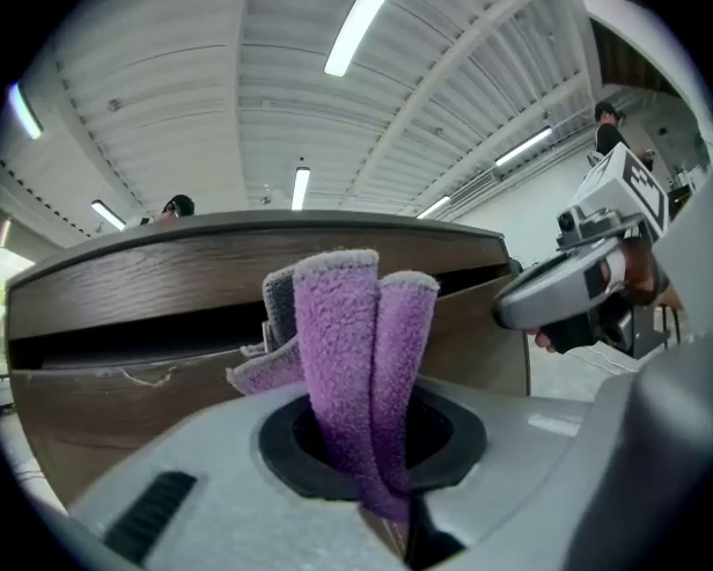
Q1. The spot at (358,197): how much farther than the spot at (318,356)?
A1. ~3.145 meters

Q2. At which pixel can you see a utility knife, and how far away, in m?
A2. Not visible

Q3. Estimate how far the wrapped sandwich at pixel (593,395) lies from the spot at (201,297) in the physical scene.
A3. No wrapped sandwich in view

